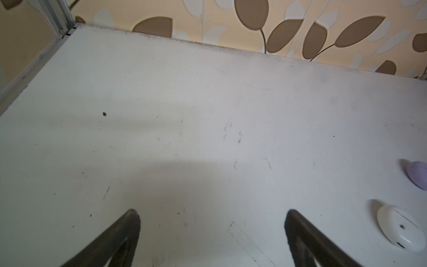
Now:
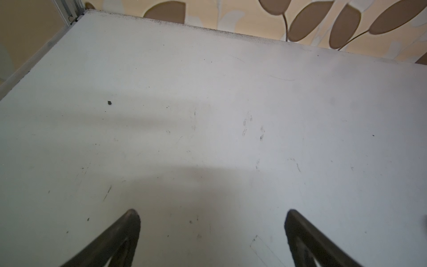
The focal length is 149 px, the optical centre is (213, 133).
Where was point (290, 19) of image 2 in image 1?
[267, 34]
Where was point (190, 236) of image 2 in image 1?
[178, 225]
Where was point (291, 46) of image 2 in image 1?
[268, 58]
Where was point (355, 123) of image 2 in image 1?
[319, 126]
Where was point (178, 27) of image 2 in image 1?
[166, 41]
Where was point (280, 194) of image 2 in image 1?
[254, 188]
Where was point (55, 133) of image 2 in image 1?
[56, 142]
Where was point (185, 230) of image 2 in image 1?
[174, 220]
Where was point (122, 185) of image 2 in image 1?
[119, 186]
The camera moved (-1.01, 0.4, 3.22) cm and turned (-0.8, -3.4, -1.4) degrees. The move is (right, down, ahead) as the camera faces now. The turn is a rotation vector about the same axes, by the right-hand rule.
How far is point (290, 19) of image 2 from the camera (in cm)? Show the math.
Same point in image 1: (267, 34)
Lens distortion: small, but non-square pixels can throw off triangulation
Estimated depth: about 36.9 cm
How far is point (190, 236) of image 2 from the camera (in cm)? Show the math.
Same point in image 1: (178, 225)
Lens distortion: small, but non-square pixels can throw off triangulation
Estimated depth: about 13.3 cm
